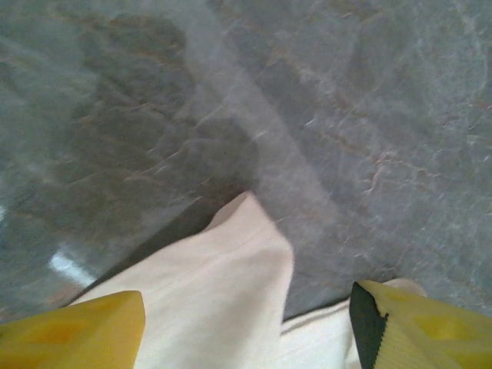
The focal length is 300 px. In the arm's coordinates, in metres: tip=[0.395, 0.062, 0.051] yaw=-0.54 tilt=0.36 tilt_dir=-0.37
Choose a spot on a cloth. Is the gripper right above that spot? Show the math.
Cloth: pixel (214, 287)
Going straight down, the gripper lands at: (219, 244)
Offset right in the image ≈ -0.003 m
Offset up in the image ≈ -0.023 m
Image right, in the arm's axes = (cos(yaw), sin(yaw)) = (cos(-0.54), sin(-0.54)) = (0.858, -0.514)
Image up, in the arm's axes = (-sin(yaw), cos(yaw)) = (0.514, 0.858)
Move = offset right * image right + offset up * image up = -0.003 * (0.858, -0.514) + (-0.023) * (0.514, 0.858) = (-0.014, -0.018) m
New position = tip + move = (0.395, 0.062) + (-0.014, -0.018) = (0.381, 0.044) m
Distance to move = sqrt((-0.014)^2 + (-0.018)^2) = 0.023 m
Lined up (within 0.02 m)? 0.023 >= 0.02, so no
